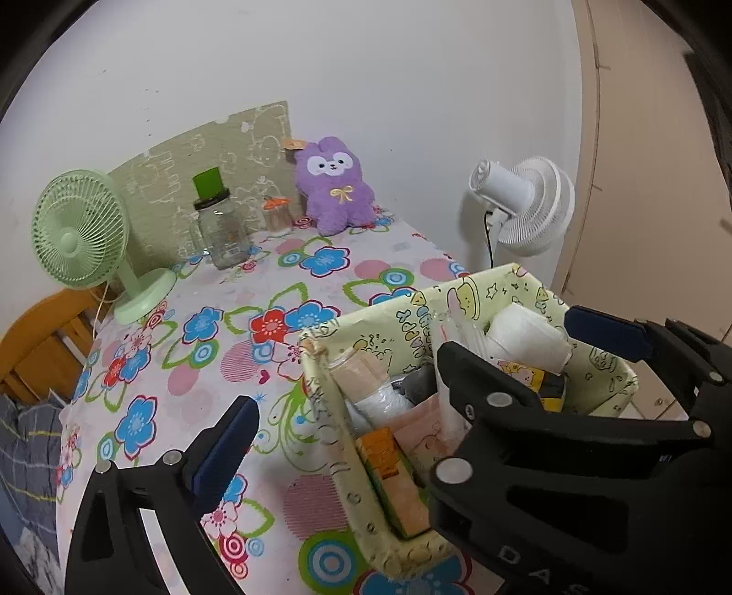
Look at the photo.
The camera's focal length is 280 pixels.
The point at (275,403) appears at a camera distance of 261 mm.
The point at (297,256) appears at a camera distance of 469 mm.
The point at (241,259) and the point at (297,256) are 113 mm apart.
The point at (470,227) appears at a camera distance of 828 mm.
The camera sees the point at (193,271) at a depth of 499 mm.
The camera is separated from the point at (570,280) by 1041 mm.
